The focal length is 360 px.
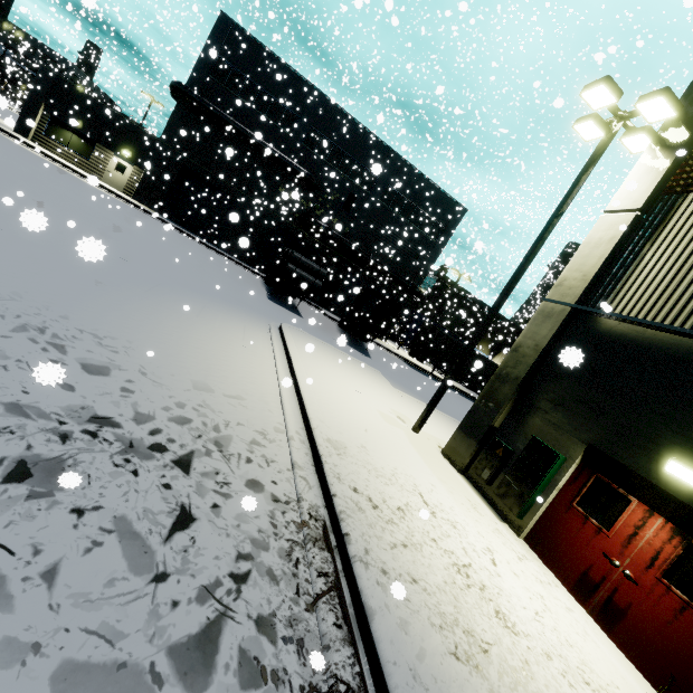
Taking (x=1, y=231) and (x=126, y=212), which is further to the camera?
(x=126, y=212)

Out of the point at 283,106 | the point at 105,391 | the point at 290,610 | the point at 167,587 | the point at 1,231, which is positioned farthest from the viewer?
the point at 283,106

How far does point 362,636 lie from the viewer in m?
3.29

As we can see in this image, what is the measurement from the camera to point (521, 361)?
901cm

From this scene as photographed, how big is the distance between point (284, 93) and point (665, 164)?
28.2 m

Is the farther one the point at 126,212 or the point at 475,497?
the point at 126,212

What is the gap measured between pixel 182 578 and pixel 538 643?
4.35 metres

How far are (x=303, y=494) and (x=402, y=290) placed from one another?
105 ft

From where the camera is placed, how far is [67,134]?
1009 inches

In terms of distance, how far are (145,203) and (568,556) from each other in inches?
1291

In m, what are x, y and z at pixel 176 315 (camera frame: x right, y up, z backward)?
(-4.30, 0.78, -8.97)

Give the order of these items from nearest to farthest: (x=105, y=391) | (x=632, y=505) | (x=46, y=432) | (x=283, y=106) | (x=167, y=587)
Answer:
1. (x=167, y=587)
2. (x=46, y=432)
3. (x=105, y=391)
4. (x=632, y=505)
5. (x=283, y=106)

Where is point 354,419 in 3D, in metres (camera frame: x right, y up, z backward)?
(0.19, -1.71, -8.40)

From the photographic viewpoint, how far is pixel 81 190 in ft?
62.6

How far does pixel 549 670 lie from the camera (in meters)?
4.08

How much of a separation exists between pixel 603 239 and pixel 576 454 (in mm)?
5164

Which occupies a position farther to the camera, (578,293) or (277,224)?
(277,224)

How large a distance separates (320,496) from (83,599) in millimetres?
2996

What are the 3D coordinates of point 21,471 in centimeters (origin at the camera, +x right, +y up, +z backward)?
(-277, -106, -303)

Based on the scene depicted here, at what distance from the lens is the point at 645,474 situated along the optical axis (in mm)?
6014

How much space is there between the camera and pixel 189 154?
27.7 metres

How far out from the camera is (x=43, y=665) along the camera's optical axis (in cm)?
206

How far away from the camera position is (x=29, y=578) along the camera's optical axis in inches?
94.2
